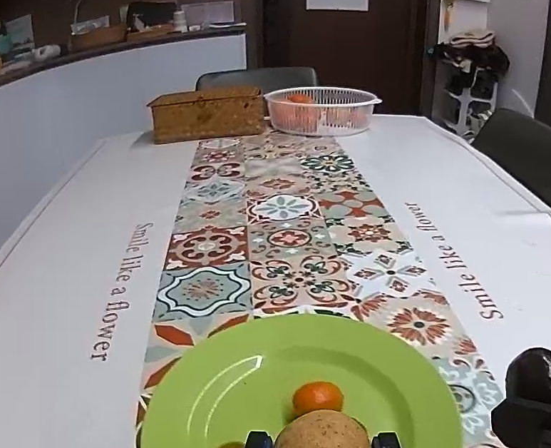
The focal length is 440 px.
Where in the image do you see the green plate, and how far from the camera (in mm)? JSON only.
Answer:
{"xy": [199, 413], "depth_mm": 290}

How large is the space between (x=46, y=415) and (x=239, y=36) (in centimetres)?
180.3

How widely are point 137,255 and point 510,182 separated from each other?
0.638 metres

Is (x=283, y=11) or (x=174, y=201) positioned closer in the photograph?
(x=174, y=201)

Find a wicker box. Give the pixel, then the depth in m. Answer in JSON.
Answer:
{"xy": [207, 115], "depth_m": 0.977}

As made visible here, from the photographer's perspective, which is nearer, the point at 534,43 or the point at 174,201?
the point at 174,201

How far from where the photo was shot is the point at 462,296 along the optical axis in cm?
41.8

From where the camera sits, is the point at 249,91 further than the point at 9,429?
Yes

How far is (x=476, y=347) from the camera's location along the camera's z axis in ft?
1.146

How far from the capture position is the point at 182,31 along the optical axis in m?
1.894

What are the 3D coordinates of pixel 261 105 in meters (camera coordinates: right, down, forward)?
(-0.036, -0.274, 0.987)

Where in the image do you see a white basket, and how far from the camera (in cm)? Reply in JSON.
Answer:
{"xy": [323, 110], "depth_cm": 93.0}

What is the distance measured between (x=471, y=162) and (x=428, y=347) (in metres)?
0.586

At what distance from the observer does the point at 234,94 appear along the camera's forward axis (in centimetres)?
97.3

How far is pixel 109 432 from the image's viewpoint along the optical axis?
29.0 centimetres

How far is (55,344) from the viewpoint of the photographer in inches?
15.28

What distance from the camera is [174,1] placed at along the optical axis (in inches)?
75.71

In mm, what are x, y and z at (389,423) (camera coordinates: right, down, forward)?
(80, 138, 277)

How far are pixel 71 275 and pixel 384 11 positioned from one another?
2.272 meters

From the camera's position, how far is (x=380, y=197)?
0.647 metres
